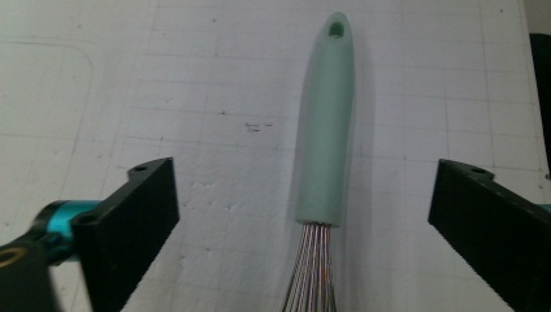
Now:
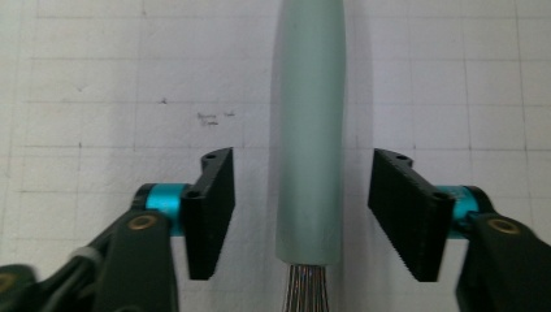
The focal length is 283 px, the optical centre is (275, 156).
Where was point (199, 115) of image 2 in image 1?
[247, 124]
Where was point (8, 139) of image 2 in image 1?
[115, 131]
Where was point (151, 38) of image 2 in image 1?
[219, 70]
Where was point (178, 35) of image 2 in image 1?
[238, 70]
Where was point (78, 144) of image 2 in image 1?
[160, 138]
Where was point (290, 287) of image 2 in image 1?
[302, 253]
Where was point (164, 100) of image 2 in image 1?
[223, 112]
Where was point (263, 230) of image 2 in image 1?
[285, 210]
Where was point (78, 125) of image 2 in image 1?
[162, 125]
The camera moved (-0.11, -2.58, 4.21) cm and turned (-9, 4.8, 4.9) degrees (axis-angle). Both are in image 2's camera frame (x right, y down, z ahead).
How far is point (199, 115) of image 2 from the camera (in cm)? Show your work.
Same point in image 1: (247, 124)
Lens distortion: small
With the camera's turn undone = (247, 124) rotated by (9, -4.8, -4.9) degrees = (217, 81)
Parallax in y = 81 - 115 = -34 px
Pixels from centre = 81 - 156 = -75 px
Depth = (focal length * move down - pixels from centre * move ahead) / parallax = (283 * (-2.58) - (-75) * 4.21) / (-34) = (-730.14 - (-315.75)) / (-34) = -414.39 / (-34) = 12.2 cm
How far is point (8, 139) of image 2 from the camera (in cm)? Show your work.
Same point in image 1: (115, 131)
Lens distortion: small
With the camera's turn undone = (115, 131) rotated by (9, -4.8, -4.9) degrees = (74, 99)
Parallax in x = 74 - 8 = 66 px
Pixels from centre = 74 - 275 = -201 px
Depth = (focal length * move right - pixels from centre * move ahead) / parallax = (283 * (-0.11) - (-201) * 4.21) / 66 = (-31.13 - (-846.21)) / 66 = 815.08 / 66 = 12.3 cm
